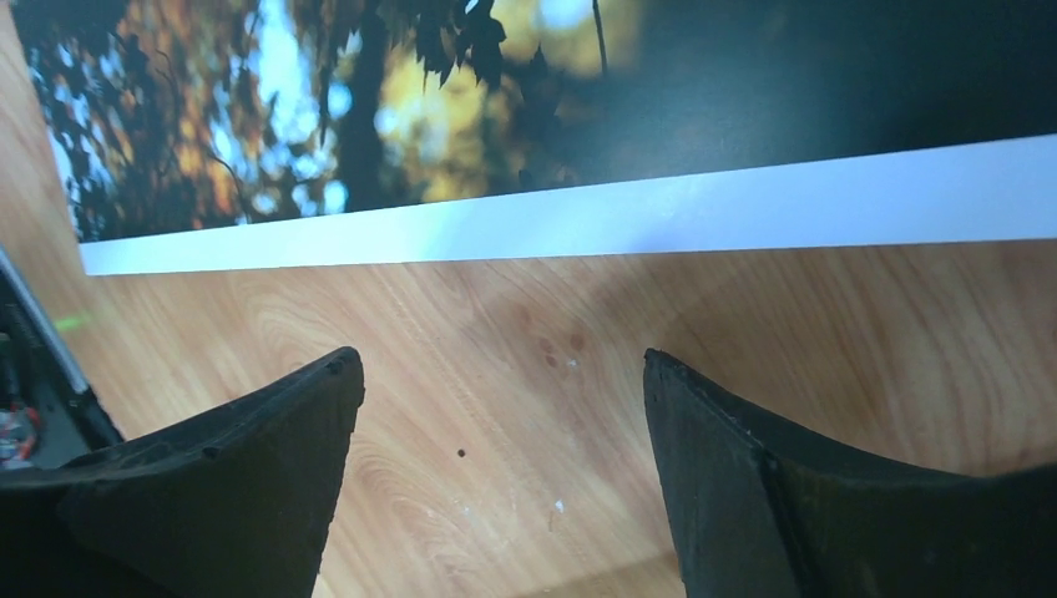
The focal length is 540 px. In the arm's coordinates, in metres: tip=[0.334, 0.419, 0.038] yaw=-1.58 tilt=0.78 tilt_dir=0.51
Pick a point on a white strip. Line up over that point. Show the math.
White strip: at (962, 192)
Where the gripper would land: (530, 342)
Error right in the image ~ 0.097 m
Error up in the image ~ 0.047 m
Image right, in the arm's axes = (cos(yaw), sin(yaw)) = (cos(-1.58), sin(-1.58)) = (-0.009, -1.000)
Image up, in the arm's axes = (-sin(yaw), cos(yaw)) = (1.000, -0.009)
Move = error right * image right + error up * image up = 0.097 * (-0.009, -1.000) + 0.047 * (1.000, -0.009) = (0.046, -0.097) m
Goal = tip + move = (0.334, 0.419) + (0.046, -0.097) = (0.380, 0.322) m
Distance to move = sqrt(0.046**2 + (-0.097)**2) = 0.107 m
Lined up to begin with (within 0.02 m)? 0.107 >= 0.02, so no
